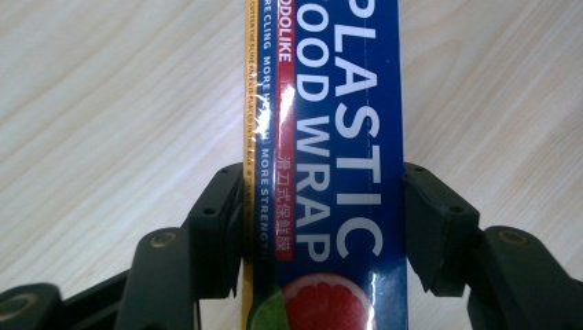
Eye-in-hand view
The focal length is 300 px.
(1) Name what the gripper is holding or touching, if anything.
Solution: a blue box of plastic food wrap
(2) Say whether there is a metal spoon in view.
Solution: No, there is no metal spoon in view.
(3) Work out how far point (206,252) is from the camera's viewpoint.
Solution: 0.072 metres
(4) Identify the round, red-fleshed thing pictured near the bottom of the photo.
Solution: a printed cut citrus fruit, like a grapefruit
